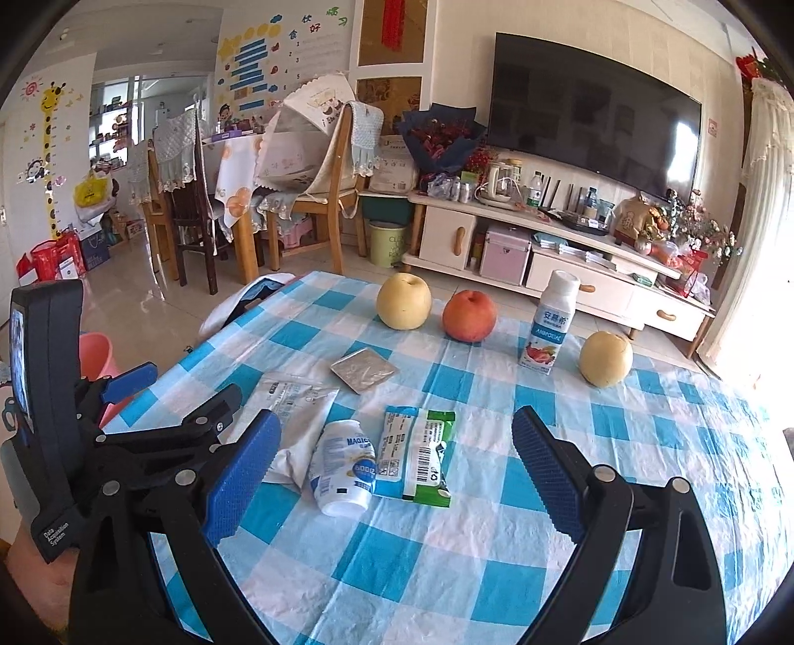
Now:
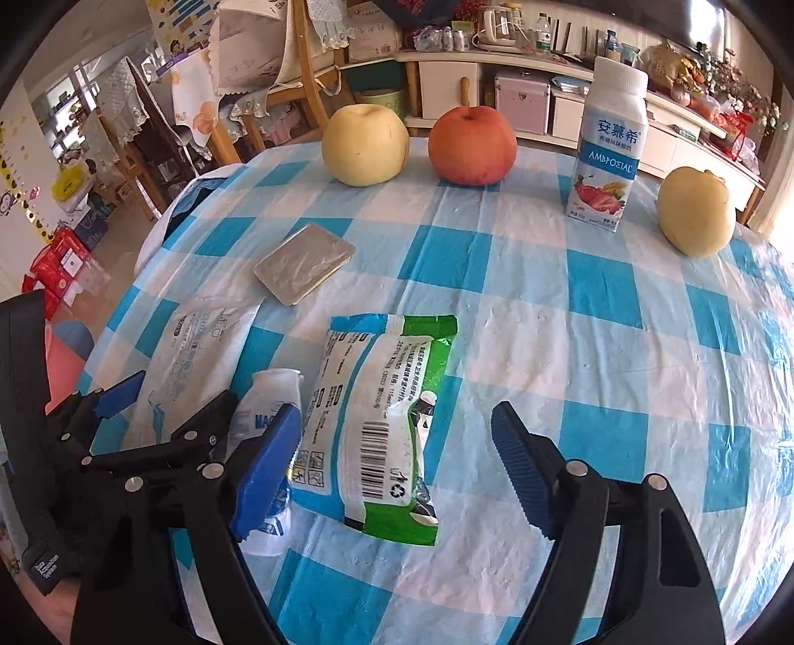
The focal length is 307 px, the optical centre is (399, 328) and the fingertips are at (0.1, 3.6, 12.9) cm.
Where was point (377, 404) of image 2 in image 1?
[424, 441]
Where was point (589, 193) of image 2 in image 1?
[534, 352]
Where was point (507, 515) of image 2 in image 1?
[481, 505]
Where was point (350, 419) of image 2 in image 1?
[412, 446]
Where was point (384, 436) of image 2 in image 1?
[428, 453]
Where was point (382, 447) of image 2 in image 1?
[428, 457]
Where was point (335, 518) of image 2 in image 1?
[395, 497]
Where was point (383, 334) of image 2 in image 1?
[418, 417]
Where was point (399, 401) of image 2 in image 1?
[433, 441]
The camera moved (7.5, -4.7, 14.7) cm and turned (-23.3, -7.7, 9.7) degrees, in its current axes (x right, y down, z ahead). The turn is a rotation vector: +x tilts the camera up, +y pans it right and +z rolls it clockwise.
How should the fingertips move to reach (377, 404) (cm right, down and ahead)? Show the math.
In image 1: (424, 441)
Lens distortion: too large to triangulate
Depth by eye ≈ 12.1 cm
Right of the camera = (x - centre x) * depth / focal length = (377 - 399) * 12.1 / 307 = -0.9 cm
Down from the camera = (y - centre y) * depth / focal length = (404 - 328) * 12.1 / 307 = 3.0 cm
From the fingertips = (right, down, depth) - fingertips = (-0.9, 3.0, 12.1) - (0.1, 3.6, 12.9) = (-1.0, -0.6, -0.8) cm
Between the fingers? yes
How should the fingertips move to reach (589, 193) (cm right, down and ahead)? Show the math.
In image 1: (534, 352)
Lens distortion: too large to triangulate
Depth by eye ≈ 18.3 cm
Right of the camera ≈ 14.5 cm
Down from the camera ≈ -10.2 cm
From the fingertips = (right, down, depth) - fingertips = (14.5, -10.2, 18.3) - (0.1, 3.6, 12.9) = (14.4, -13.8, 5.4) cm
Between the fingers? no
